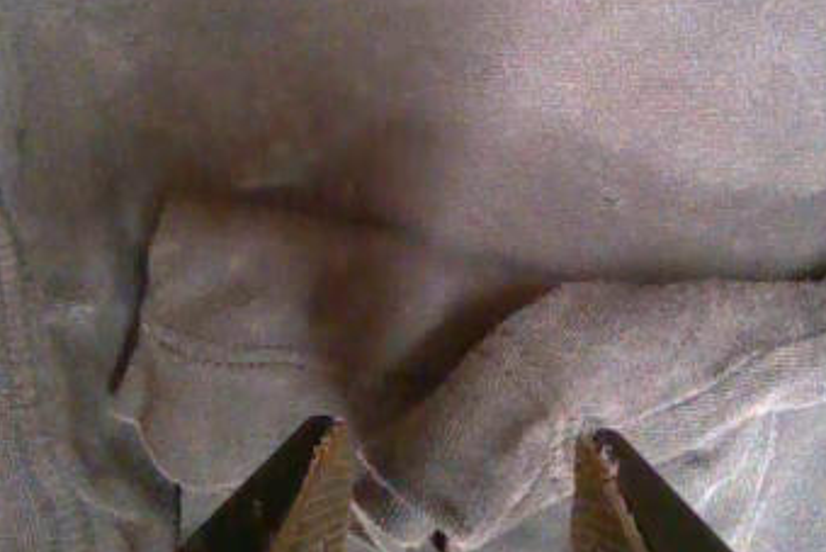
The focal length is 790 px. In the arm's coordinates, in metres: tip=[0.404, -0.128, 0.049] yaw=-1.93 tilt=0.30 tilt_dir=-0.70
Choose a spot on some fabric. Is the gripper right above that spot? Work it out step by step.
Fabric: pixel (489, 96)
Spot straight below the gripper: (431, 311)
Gap right in the image ~ 0.011 m
Gap up in the image ~ 0.040 m
Image right, in the arm's axes = (cos(yaw), sin(yaw)) = (cos(-1.93), sin(-1.93)) = (-0.352, -0.936)
Image up, in the arm's axes = (-sin(yaw), cos(yaw)) = (0.936, -0.352)
Move = gap right * image right + gap up * image up = 0.011 * (-0.352, -0.936) + 0.040 * (0.936, -0.352) = (0.034, -0.024) m
Goal = tip + move = (0.404, -0.128) + (0.034, -0.024) = (0.438, -0.152) m
Distance to move = sqrt(0.034**2 + (-0.024)**2) = 0.042 m
Lined up (within 0.02 m)? 0.042 >= 0.02, so no
